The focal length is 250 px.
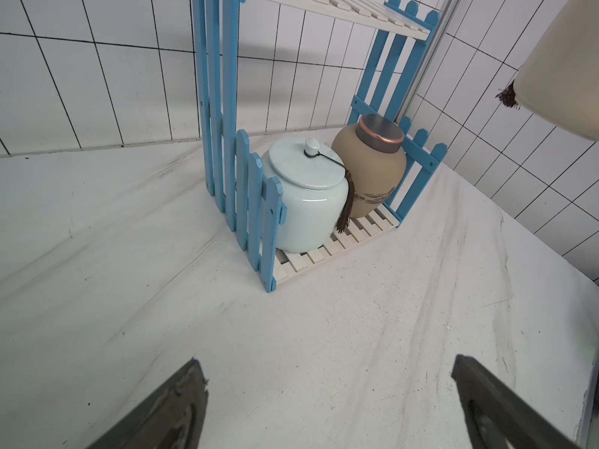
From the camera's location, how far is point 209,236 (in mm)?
365

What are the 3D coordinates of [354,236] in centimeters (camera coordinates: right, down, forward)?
(9.5, 1.9, 41.5)

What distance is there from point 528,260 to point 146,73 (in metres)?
0.795

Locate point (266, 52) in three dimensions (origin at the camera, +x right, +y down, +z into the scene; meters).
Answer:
(-0.061, -0.312, 0.497)

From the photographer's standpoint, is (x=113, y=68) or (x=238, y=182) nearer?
(x=238, y=182)

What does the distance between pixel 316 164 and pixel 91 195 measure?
308 millimetres

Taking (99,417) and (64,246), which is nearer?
(99,417)

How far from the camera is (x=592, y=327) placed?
1.378ft

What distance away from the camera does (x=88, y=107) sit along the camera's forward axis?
39.9 cm

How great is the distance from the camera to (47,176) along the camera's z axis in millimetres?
376

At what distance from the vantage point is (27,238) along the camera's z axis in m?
0.314

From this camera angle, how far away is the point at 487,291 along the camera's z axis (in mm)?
420

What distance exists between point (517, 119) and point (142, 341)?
85.1 cm

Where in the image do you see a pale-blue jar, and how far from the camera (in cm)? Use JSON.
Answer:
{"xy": [306, 202], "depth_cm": 28.7}

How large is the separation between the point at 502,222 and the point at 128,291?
75.4 centimetres

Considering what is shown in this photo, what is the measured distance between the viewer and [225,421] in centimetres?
24.0

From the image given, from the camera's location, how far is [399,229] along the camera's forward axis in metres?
0.473

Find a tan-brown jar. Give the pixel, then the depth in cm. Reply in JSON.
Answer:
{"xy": [372, 171], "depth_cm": 35.1}

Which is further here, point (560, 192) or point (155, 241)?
point (560, 192)
